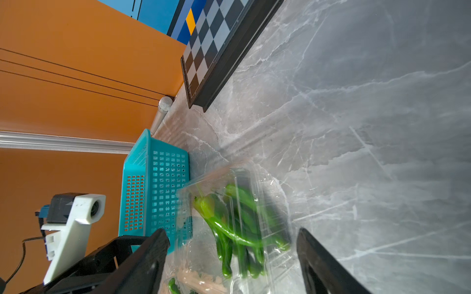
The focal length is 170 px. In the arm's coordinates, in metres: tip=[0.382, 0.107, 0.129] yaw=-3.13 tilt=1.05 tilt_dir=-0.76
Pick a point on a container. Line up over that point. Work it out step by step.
Container: pixel (234, 200)
Where the gripper would land: (322, 212)
Gap right in the image ≈ -0.107 m
Gap up in the image ≈ 0.002 m
Image right, in the arm's axes = (cos(yaw), sin(yaw)) = (cos(-3.13), sin(-3.13)) = (-1.000, -0.012)
Image up, in the arm's axes = (-sin(yaw), cos(yaw)) = (0.012, -1.000)
Move = gap right * image right + gap up * image up = -0.107 * (-1.000, -0.012) + 0.002 * (0.012, -1.000) = (0.107, -0.001) m
Goal = tip + move = (0.382, 0.107) + (0.107, -0.001) = (0.489, 0.106) m
Length of the move = sqrt(0.107^2 + (-0.001)^2) = 0.107 m
Lined up already (within 0.02 m)? 0.107 >= 0.02, so no
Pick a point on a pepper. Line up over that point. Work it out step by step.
Pepper: pixel (172, 285)
Where the gripper would land: (322, 212)
Gap right in the image ≈ -0.225 m
Gap up in the image ≈ -0.135 m
Image right, in the arm's axes = (cos(yaw), sin(yaw)) = (cos(-3.13), sin(-3.13)) = (-1.000, -0.012)
Image up, in the arm's axes = (-sin(yaw), cos(yaw)) = (0.012, -1.000)
Move = gap right * image right + gap up * image up = -0.225 * (-1.000, -0.012) + (-0.135) * (0.012, -1.000) = (0.223, 0.138) m
Goal = tip + move = (0.382, 0.107) + (0.223, 0.138) = (0.605, 0.245) m
Length of the move = sqrt(0.223^2 + 0.138^2) = 0.262 m
Lined up already (within 0.02 m)? 0.262 >= 0.02, so no
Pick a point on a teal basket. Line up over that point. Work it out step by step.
Teal basket: pixel (156, 170)
Where the gripper would land: (322, 212)
Gap right in the image ≈ -0.284 m
Gap up in the image ≈ 0.043 m
Image right, in the arm's axes = (cos(yaw), sin(yaw)) = (cos(-3.13), sin(-3.13)) = (-1.000, -0.012)
Image up, in the arm's axes = (-sin(yaw), cos(yaw)) = (0.012, -1.000)
Move = gap right * image right + gap up * image up = -0.284 * (-1.000, -0.012) + 0.043 * (0.012, -1.000) = (0.285, -0.040) m
Goal = tip + move = (0.382, 0.107) + (0.285, -0.040) = (0.667, 0.067) m
Length of the move = sqrt(0.285^2 + (-0.040)^2) = 0.288 m
Lined up already (within 0.02 m)? 0.288 >= 0.02, so no
